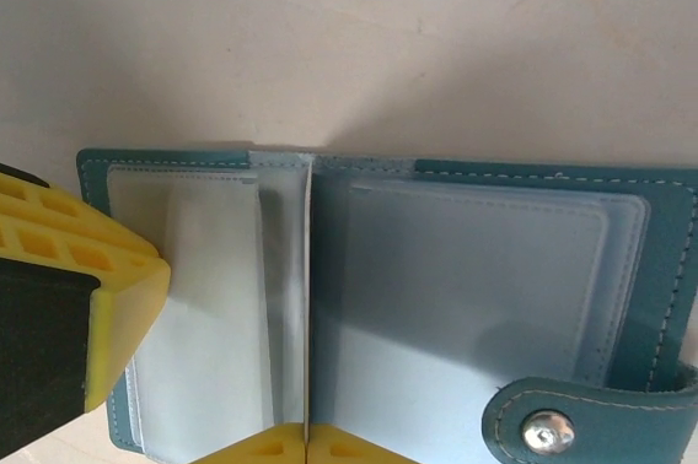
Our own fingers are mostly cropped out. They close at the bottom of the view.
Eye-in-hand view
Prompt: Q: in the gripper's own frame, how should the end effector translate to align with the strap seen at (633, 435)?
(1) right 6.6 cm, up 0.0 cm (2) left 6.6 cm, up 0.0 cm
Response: 1

